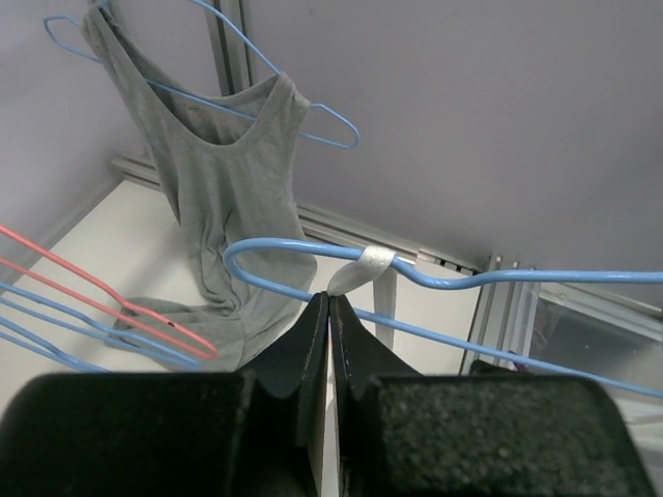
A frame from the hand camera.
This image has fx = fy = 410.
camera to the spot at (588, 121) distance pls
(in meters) 0.493 meters or so.
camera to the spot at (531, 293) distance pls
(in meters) 0.680 meters or so.
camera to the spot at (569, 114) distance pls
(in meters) 0.496 meters or so.
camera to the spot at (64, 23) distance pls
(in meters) 0.611 meters or so.
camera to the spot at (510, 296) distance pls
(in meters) 0.677 meters or so.
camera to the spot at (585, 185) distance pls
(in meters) 0.561 meters or so.
